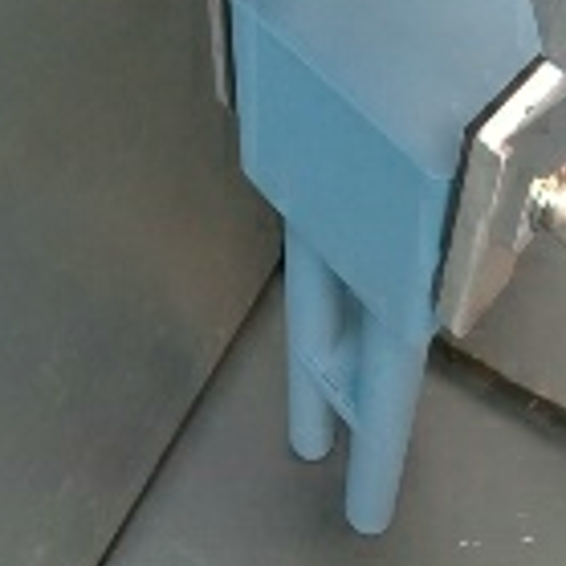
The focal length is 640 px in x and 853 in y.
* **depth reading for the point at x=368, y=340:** 6.9 inches
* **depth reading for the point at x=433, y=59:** 5.3 inches
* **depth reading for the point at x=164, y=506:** 9.7 inches
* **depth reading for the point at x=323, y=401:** 8.9 inches
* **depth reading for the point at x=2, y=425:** 8.4 inches
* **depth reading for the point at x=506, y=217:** 4.5 inches
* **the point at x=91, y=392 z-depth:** 9.1 inches
